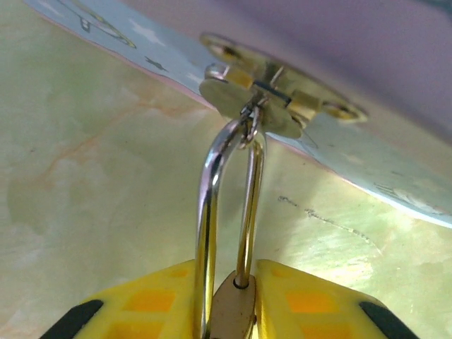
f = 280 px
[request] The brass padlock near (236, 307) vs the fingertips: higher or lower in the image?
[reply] lower
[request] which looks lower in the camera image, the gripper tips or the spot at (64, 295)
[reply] the spot at (64, 295)
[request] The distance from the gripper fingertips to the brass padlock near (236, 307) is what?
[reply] 2.0 cm
